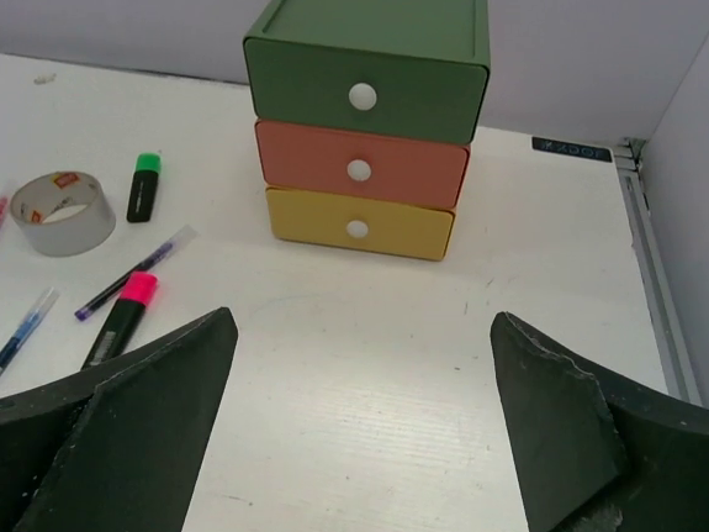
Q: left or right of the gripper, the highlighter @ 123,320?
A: left
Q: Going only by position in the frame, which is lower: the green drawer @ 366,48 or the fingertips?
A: The fingertips
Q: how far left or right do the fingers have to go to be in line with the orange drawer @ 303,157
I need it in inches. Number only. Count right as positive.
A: -2.6
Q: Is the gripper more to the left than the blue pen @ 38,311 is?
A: No
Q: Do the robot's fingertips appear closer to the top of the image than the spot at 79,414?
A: Yes
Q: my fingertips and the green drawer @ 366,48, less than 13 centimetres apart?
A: No
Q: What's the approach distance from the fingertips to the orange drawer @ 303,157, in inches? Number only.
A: 10.6
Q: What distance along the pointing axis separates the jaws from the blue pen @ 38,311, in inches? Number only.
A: 6.6
